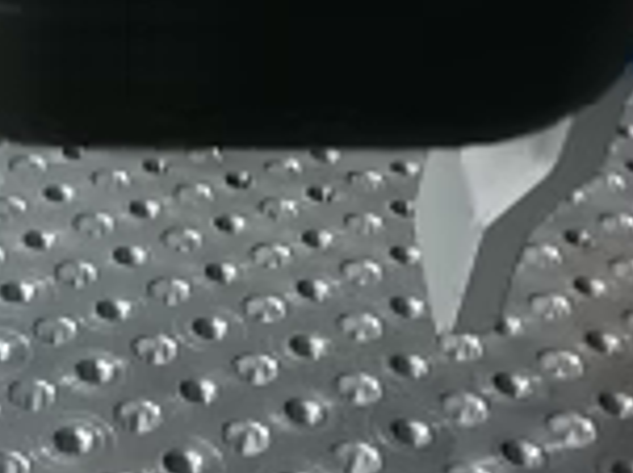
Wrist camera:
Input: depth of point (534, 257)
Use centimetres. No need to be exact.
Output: Around 30 centimetres.
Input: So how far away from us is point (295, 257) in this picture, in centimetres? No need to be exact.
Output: Around 28 centimetres.
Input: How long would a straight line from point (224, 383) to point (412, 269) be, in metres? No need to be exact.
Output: Around 0.06 metres.
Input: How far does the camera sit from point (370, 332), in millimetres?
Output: Around 268 millimetres.
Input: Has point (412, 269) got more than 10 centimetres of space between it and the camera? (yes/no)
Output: Yes.
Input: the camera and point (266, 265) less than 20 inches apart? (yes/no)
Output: Yes.
